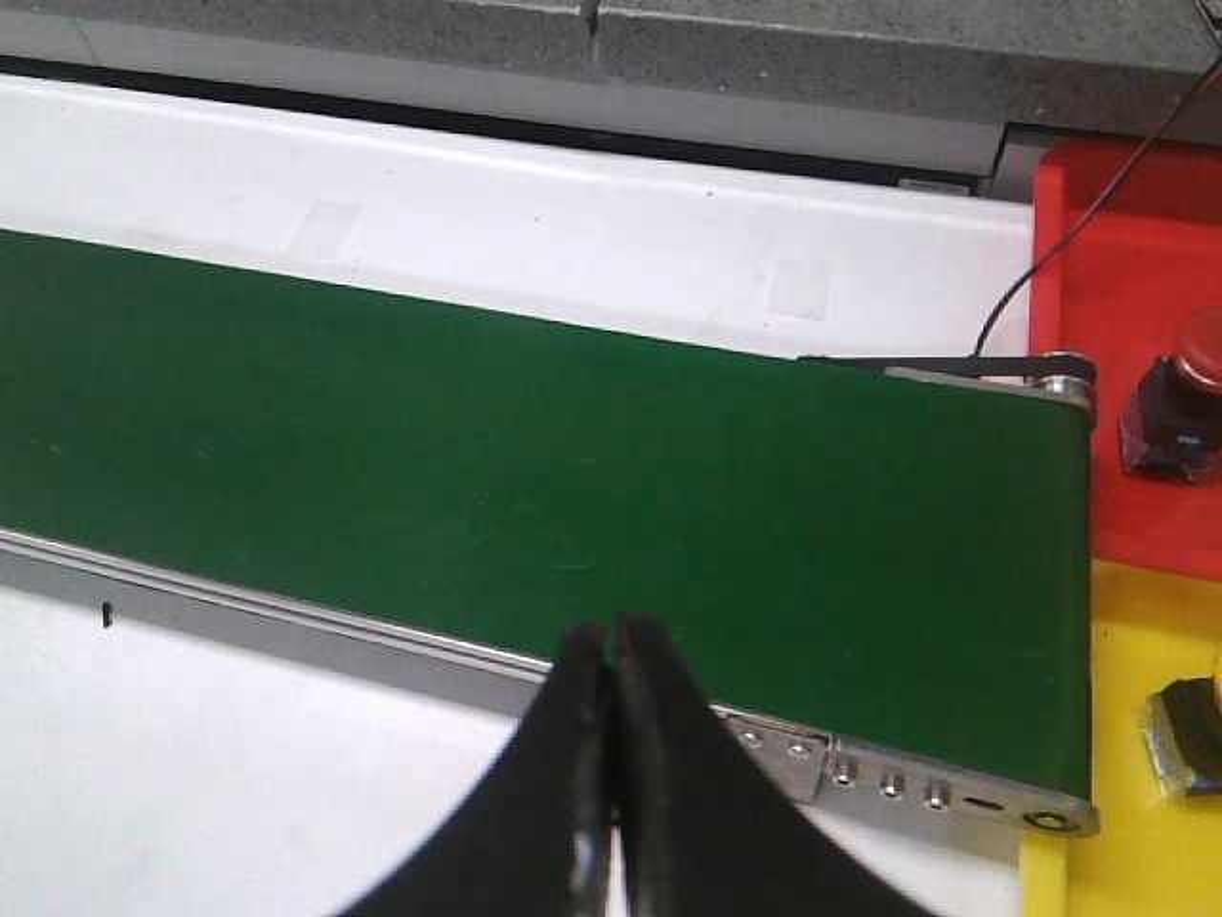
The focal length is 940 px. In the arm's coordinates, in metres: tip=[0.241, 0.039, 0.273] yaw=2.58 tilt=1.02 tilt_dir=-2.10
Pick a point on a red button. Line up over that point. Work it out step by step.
Red button: pixel (1198, 335)
Going straight down, the gripper lands: below the image
Offset right in the image: about 0.215 m
Offset up in the image: about 0.207 m
Image right, in the arm's axes = (cos(yaw), sin(yaw)) = (cos(2.58), sin(2.58)) = (-0.846, 0.533)
Image up, in the arm's axes = (-sin(yaw), cos(yaw)) = (-0.533, -0.846)
Move = offset right * image right + offset up * image up = 0.215 * (-0.846, 0.533) + 0.207 * (-0.533, -0.846) = (-0.292, -0.061) m
Goal = tip + move = (0.241, 0.039) + (-0.292, -0.061) = (-0.051, -0.022) m
Length of the move = sqrt((-0.292)^2 + (-0.061)^2) = 0.298 m
Lined up already (within 0.02 m)? 0.298 >= 0.02, so no
